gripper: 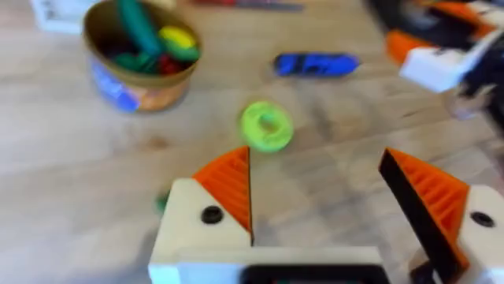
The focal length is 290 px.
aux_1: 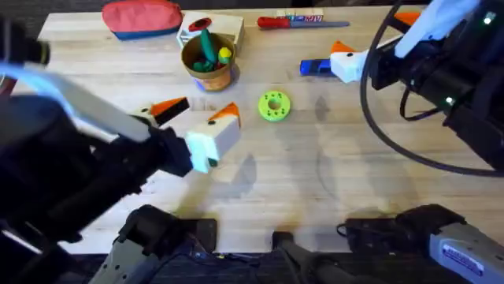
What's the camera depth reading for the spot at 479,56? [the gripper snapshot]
Roughly 31.7 cm.

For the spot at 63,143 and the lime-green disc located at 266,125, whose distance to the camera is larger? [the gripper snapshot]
The lime-green disc located at 266,125.

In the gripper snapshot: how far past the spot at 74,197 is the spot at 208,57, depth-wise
Roughly 18.8 cm.

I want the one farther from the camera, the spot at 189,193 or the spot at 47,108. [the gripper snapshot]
The spot at 47,108.

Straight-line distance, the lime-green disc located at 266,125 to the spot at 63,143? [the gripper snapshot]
Roughly 29.4 cm.

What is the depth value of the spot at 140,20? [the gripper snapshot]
Roughly 36.0 cm.

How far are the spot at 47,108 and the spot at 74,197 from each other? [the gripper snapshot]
Roughly 12.6 cm.

